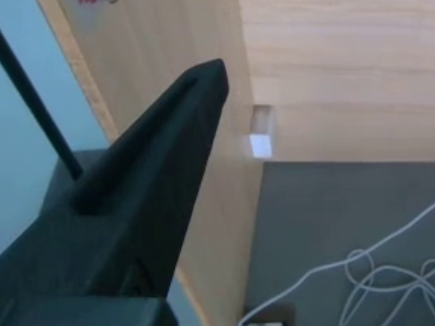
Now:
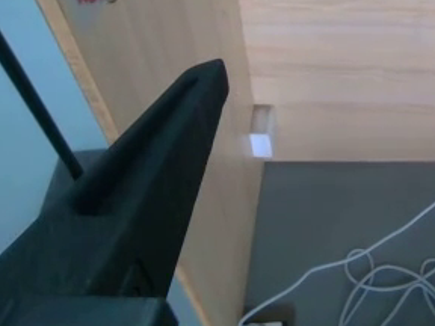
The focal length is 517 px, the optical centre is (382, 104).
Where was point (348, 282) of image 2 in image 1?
[348, 283]
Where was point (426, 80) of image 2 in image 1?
[427, 81]
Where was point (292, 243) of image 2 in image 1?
[292, 244]
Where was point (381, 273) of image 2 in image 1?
[381, 274]
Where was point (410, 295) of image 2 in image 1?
[410, 295]
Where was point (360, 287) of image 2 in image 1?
[360, 288]
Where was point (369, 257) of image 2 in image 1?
[369, 257]
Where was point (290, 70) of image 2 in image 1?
[291, 70]
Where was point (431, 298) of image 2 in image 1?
[431, 298]
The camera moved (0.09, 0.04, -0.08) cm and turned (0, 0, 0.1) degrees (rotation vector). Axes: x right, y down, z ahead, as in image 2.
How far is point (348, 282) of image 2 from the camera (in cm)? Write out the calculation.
Same point in image 1: (348, 283)
Lens distortion: small
With the camera's turn undone = (348, 283) rotated by (0, 0, -0.1) degrees = (348, 283)
Disparity in y = 283 - 282 = 1 px, too small to triangulate
Estimated depth ~ 103.8 cm
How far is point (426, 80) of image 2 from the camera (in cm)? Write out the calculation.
Same point in image 1: (427, 81)
Lens distortion: small
With the camera's turn undone = (427, 81) rotated by (0, 0, -0.1) degrees = (427, 81)
Disparity in x = 427 - 426 = 1 px, too small to triangulate
Estimated depth ~ 103.7 cm
